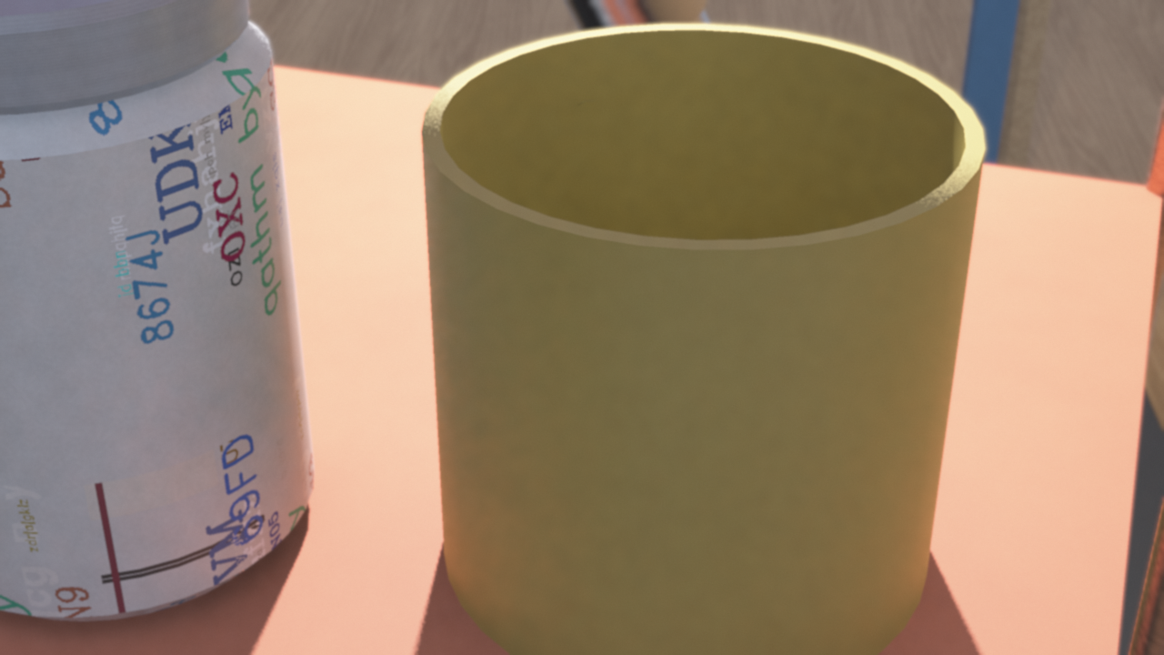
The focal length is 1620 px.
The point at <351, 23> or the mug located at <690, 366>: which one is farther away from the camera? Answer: point at <351, 23>
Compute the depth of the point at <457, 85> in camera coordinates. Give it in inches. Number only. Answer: 11.0
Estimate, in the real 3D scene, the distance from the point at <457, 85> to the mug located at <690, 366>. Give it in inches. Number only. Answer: 2.9
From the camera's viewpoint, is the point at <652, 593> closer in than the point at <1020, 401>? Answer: yes
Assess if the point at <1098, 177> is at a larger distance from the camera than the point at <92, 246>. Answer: yes
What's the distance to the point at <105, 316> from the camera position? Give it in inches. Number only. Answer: 10.0
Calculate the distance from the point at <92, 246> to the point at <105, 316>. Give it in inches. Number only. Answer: 0.5
